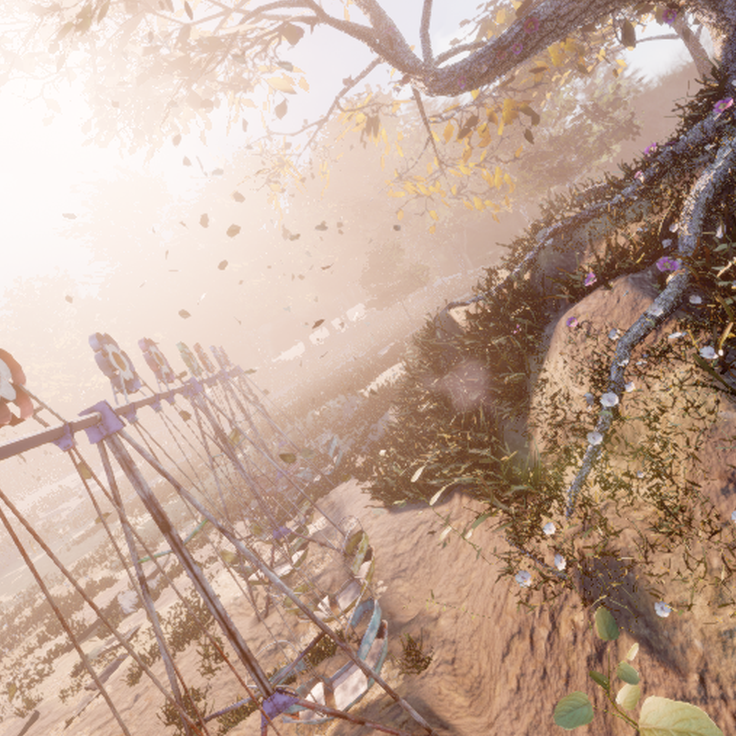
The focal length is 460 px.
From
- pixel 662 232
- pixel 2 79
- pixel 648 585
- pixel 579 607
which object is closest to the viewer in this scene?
pixel 648 585

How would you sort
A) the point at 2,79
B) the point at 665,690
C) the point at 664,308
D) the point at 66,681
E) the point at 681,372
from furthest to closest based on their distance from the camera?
the point at 2,79 → the point at 66,681 → the point at 664,308 → the point at 681,372 → the point at 665,690

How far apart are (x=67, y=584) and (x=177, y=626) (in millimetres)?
17491

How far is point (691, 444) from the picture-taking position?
6725mm

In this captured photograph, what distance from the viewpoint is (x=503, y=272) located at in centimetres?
1602

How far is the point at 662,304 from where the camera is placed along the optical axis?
28.2ft

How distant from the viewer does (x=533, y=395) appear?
11083 mm

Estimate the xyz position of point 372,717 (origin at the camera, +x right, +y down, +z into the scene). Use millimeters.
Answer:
(84, 5712, 8083)

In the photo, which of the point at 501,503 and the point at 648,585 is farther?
the point at 501,503

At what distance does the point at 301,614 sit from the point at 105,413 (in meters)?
6.77

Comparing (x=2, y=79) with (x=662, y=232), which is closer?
(x=662, y=232)

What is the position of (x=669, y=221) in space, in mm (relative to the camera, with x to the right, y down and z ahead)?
(6683, -3265, 9972)

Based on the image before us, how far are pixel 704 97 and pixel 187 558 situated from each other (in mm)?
15489

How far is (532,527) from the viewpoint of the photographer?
8700 mm

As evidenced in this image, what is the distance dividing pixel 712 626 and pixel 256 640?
32.2ft

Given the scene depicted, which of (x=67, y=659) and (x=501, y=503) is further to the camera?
(x=67, y=659)

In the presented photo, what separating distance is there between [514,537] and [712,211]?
769 centimetres

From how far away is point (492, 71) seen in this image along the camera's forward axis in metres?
12.9

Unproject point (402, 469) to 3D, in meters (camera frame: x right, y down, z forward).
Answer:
(1.14, 3.22, 15.26)

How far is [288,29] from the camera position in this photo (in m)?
13.7

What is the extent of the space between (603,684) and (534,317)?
945 cm

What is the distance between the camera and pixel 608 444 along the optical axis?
8587 mm

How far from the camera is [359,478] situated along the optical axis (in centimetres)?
1828
